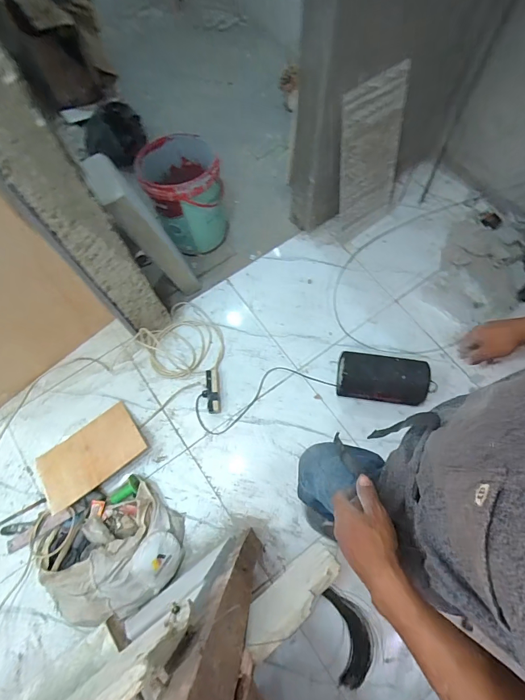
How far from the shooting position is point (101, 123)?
158.4 cm

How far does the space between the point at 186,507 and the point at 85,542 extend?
1.061 ft

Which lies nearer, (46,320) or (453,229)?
(46,320)

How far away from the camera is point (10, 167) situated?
0.69 m

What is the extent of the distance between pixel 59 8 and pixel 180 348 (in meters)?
1.43

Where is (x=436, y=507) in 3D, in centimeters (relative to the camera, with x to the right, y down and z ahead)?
(17.3, 15.7, 36.7)

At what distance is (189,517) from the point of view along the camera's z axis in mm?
1212

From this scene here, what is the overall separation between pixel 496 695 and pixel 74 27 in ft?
7.31

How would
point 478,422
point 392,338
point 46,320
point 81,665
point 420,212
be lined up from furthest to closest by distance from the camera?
point 420,212
point 392,338
point 46,320
point 81,665
point 478,422

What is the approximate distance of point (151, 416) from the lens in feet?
4.37

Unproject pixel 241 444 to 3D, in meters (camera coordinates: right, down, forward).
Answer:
(-0.075, 0.333, 1.296)

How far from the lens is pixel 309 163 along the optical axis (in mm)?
1252

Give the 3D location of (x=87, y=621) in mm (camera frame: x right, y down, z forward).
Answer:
(-515, 797, 1081)

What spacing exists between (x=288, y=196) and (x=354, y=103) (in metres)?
0.53

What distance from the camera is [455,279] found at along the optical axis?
1.47 metres

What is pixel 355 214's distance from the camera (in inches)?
58.13

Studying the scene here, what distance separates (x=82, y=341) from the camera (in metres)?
1.41

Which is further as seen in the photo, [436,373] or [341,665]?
[436,373]

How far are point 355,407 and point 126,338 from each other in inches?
35.87

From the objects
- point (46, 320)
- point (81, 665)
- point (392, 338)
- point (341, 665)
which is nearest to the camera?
point (81, 665)

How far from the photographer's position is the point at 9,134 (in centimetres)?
65.8

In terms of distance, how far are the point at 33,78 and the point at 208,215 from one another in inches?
47.06
